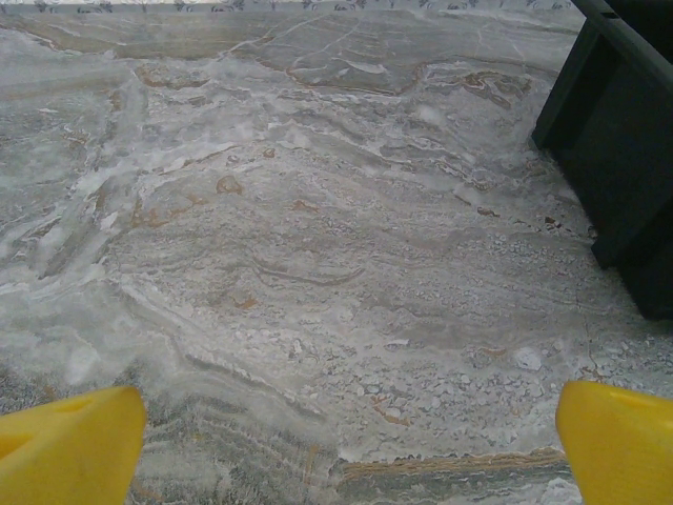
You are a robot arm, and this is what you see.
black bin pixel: (620, 158)
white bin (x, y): no white bin in this image
